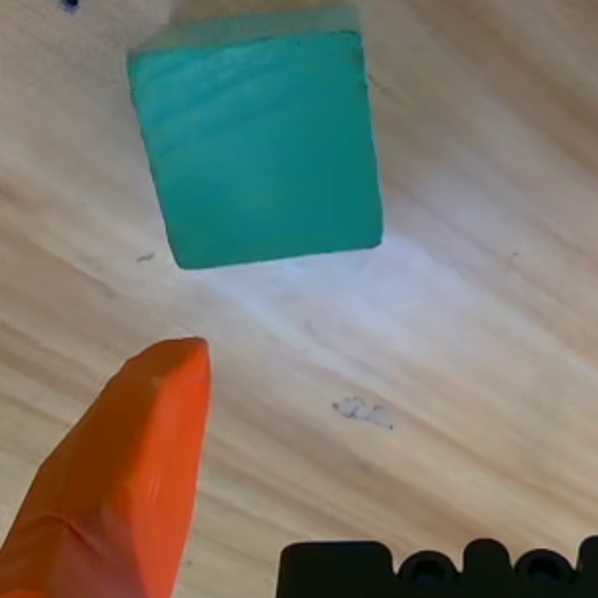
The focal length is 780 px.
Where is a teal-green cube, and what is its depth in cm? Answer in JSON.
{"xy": [253, 103], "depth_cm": 13.5}
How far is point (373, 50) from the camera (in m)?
0.17
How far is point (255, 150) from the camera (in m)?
0.14
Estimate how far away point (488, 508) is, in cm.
23.4
